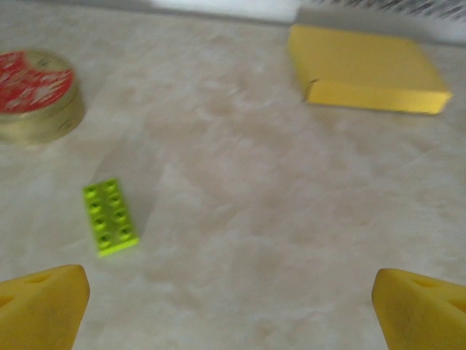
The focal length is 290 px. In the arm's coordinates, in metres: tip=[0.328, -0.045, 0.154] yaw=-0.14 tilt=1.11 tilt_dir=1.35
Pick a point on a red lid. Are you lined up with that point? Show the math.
Red lid: at (33, 95)
Spot straight below the gripper: (195, 340)
Error right in the image ≈ -0.167 m
Error up in the image ≈ 0.184 m
Image right, in the arm's axes = (cos(yaw), sin(yaw)) = (cos(-0.14), sin(-0.14)) = (0.990, -0.140)
Image up, in the arm's axes = (-sin(yaw), cos(yaw)) = (0.140, 0.990)
Move = error right × image right + error up × image up = -0.167 × (0.990, -0.140) + 0.184 × (0.140, 0.990) = (-0.140, 0.206) m
Goal = tip + move = (0.328, -0.045) + (-0.140, 0.206) = (0.188, 0.161) m
Length of the move = √((-0.140)² + 0.206²) = 0.249 m
Lined up (within 0.02 m)? 0.249 ≥ 0.02, so no
